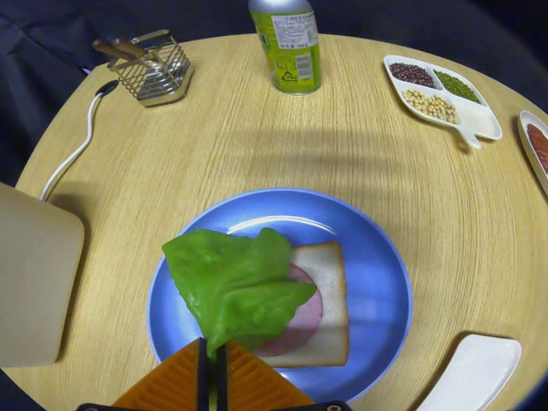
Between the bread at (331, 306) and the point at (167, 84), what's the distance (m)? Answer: 0.343 metres.
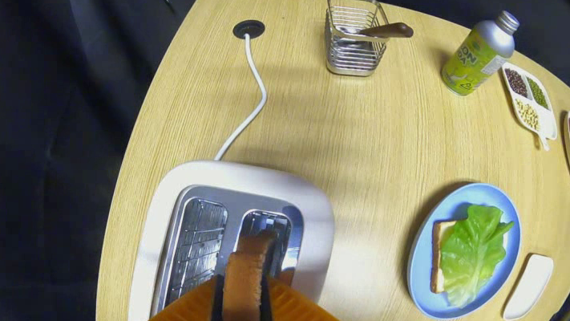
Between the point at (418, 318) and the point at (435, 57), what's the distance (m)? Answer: 0.463 metres.
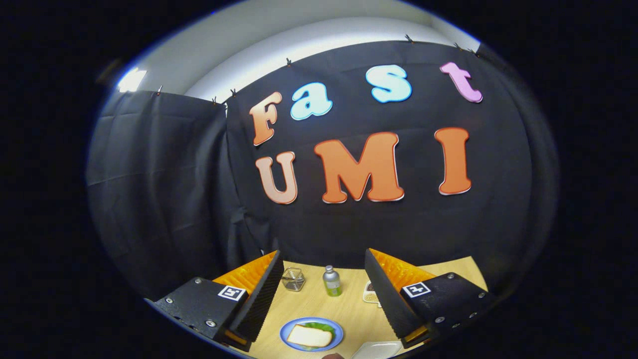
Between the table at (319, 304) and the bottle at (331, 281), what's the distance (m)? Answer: 0.148 metres.
